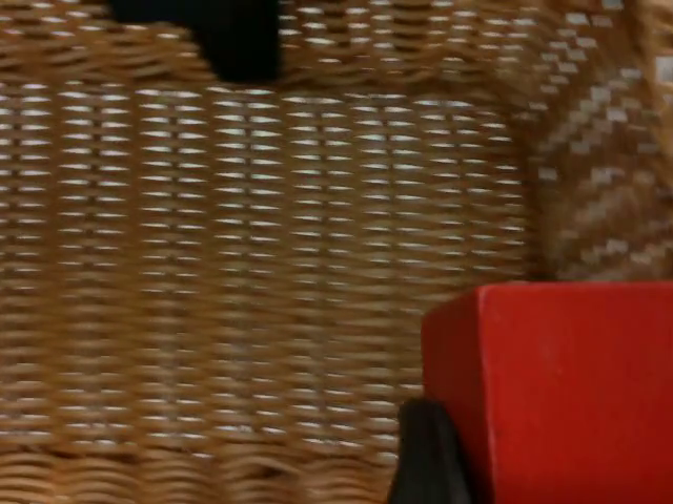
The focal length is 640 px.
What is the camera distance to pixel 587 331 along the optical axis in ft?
0.29

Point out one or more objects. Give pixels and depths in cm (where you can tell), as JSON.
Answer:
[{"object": "basket floor", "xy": [263, 264]}, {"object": "red block", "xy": [569, 390], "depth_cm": 8.8}]

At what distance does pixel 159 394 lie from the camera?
0.23 meters

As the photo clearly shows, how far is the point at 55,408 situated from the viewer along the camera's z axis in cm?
22.2

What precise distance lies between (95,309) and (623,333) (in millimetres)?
185

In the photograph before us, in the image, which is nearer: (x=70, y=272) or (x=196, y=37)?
(x=196, y=37)

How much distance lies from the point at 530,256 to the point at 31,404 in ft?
0.61

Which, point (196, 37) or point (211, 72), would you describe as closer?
point (196, 37)

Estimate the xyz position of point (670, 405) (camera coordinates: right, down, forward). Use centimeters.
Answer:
(4.6, 1.9, 8.9)

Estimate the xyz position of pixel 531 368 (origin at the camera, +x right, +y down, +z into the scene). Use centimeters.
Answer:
(2.7, 1.4, 8.8)

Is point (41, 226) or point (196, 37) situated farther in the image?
point (41, 226)

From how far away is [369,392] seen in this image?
0.23 m

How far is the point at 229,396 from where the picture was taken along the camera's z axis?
8.95 inches

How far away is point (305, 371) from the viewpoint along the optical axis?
231 millimetres

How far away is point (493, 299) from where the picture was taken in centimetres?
9.1

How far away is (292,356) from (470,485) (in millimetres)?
143

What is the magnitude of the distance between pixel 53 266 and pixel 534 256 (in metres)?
0.17

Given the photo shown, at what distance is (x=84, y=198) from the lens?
23.1 centimetres
